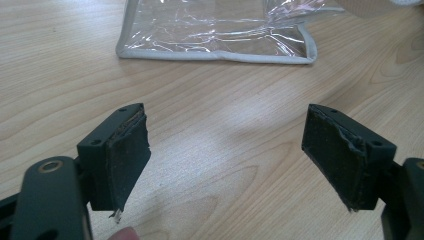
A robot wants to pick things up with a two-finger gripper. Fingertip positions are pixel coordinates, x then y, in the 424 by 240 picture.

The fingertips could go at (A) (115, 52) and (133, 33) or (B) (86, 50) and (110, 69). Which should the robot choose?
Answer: A

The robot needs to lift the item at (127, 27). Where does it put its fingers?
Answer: [[115, 35], [139, 52]]

